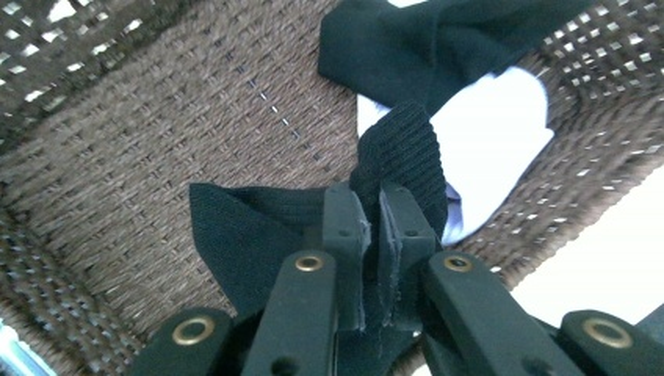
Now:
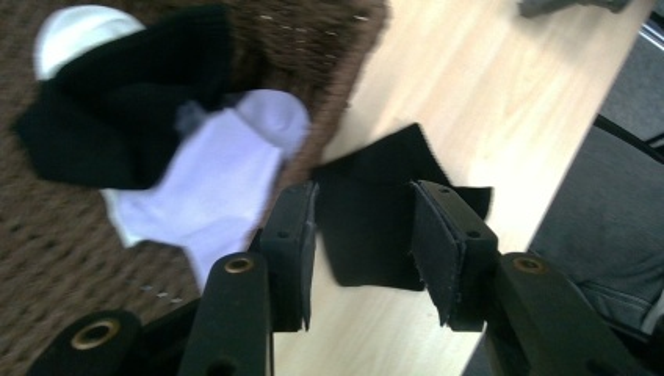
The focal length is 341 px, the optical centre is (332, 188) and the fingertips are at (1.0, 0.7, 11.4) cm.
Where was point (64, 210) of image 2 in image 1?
[315, 107]
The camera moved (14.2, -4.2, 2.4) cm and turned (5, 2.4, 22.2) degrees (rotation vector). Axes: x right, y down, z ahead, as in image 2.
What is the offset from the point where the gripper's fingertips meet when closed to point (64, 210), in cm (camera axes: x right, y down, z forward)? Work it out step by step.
Same point in image 1: (315, 107)
Lens distortion: small
With the camera's turn undone = (315, 107) rotated by (-5, -2.4, -22.2) degrees = (278, 152)
Parallax in x = 278 - 64 = 214 px
Pixels from centre = 278 - 332 = -54 px
Depth = (focal length · move right - pixels from centre · move ahead) / parallax = (341 · 14.2 - (-54) · 2.4) / 214 = (4842.2 - (-129.6)) / 214 = 4971.8 / 214 = 23.2 cm
Right of the camera ≈ -18.4 cm
Down from the camera ≈ 1.5 cm
From the fingertips = (right, down, depth) - fingertips = (-18.4, 1.5, 23.2) - (1.0, 0.7, 11.4) = (-19.4, 0.8, 11.8) cm
Between the fingers? no
